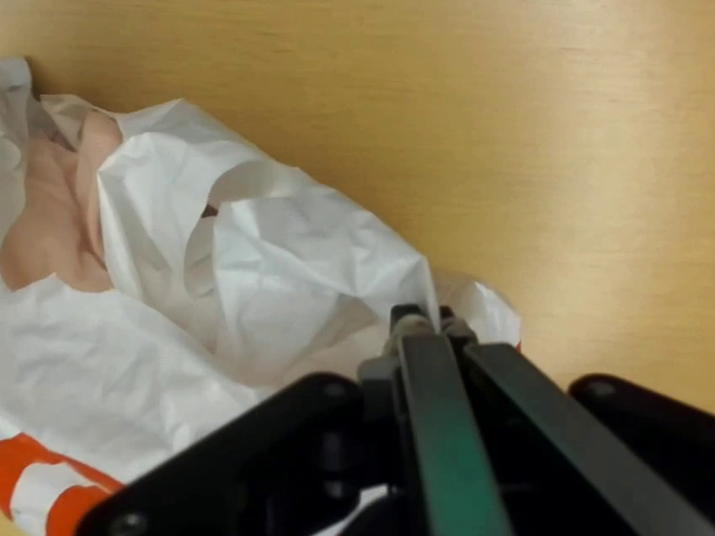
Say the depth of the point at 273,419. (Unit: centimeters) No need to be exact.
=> Approx. 11 cm
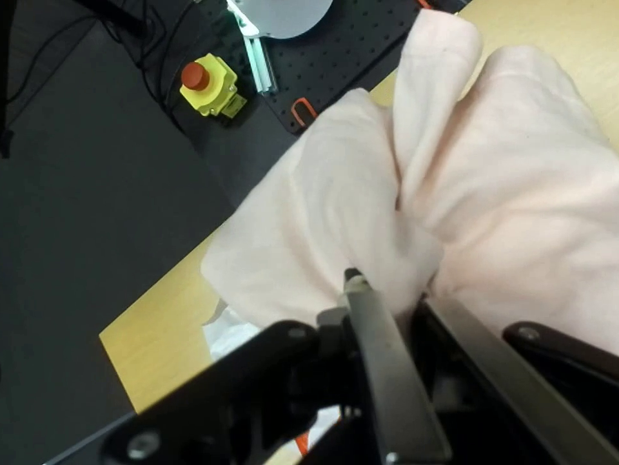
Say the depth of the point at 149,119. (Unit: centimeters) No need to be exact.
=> Approx. 200 cm
